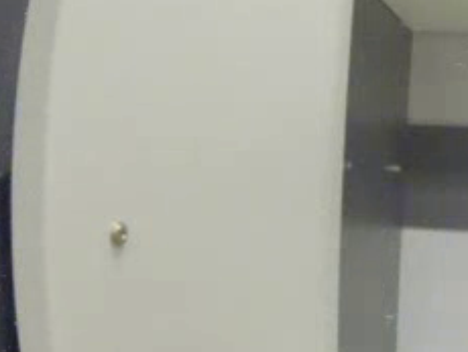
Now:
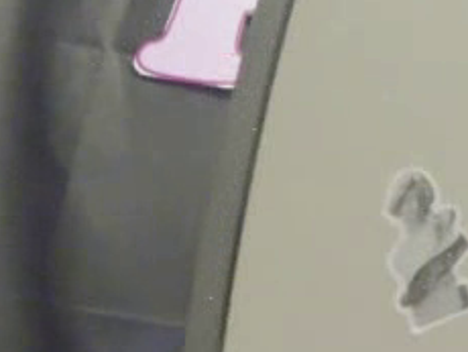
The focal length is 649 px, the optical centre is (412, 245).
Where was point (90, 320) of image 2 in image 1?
hidden
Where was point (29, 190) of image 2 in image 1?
hidden
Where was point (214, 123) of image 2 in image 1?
hidden
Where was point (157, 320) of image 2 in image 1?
hidden
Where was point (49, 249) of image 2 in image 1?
hidden
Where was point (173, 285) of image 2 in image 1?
hidden
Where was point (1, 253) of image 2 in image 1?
hidden
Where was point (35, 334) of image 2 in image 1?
hidden
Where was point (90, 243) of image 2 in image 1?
hidden
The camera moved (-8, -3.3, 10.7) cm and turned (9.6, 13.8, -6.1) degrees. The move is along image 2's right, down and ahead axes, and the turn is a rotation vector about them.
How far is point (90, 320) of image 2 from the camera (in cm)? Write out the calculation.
Match in image 1: hidden, so can't triangulate
Estimated depth ≈ 76.2 cm
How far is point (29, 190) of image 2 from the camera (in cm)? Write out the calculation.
Match in image 1: hidden, so can't triangulate
Estimated depth ≈ 76.1 cm
